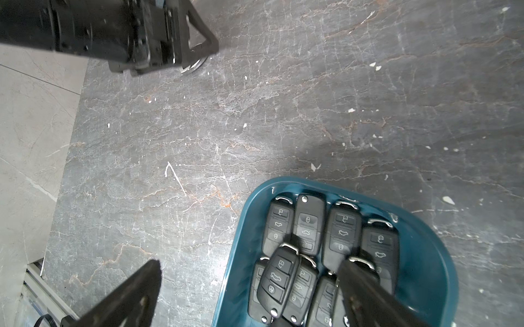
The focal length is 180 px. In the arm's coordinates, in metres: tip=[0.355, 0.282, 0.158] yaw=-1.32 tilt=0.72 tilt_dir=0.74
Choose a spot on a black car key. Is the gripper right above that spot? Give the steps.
Black car key: at (279, 221)
Going straight down, the gripper lands at: (295, 228)
Error right in the image: about -0.019 m
Error up in the image: about 0.006 m
Image right, in the arm's axes = (cos(yaw), sin(yaw)) = (cos(-1.32), sin(-1.32)) = (0.248, -0.969)
Image up, in the arm's axes = (-sin(yaw), cos(yaw)) = (0.969, 0.248)
Move = error right * image right + error up * image up = -0.019 * (0.248, -0.969) + 0.006 * (0.969, 0.248) = (0.001, 0.020) m
Goal = tip + move = (0.355, 0.282) + (0.001, 0.020) = (0.356, 0.302) m
Distance to move = sqrt(0.001^2 + 0.020^2) = 0.02002 m
Lined up (within 0.02 m)? 0.02002 >= 0.02, so no
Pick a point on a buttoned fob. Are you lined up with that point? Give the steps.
Buttoned fob: at (299, 300)
Going straight down, the gripper lands at: (295, 228)
Error right in the image: about 0.000 m
Error up in the image: about -0.071 m
Image right, in the arm's axes = (cos(yaw), sin(yaw)) = (cos(-1.32), sin(-1.32)) = (0.248, -0.969)
Image up, in the arm's axes = (-sin(yaw), cos(yaw)) = (0.969, 0.248)
Move = error right * image right + error up * image up = 0.000 * (0.248, -0.969) + (-0.071) * (0.969, 0.248) = (-0.069, -0.018) m
Goal = tip + move = (0.355, 0.282) + (-0.069, -0.018) = (0.286, 0.264) m
Distance to move = sqrt((-0.069)^2 + (-0.018)^2) = 0.071 m
Lined up (within 0.02 m)? 0.071 >= 0.02, so no
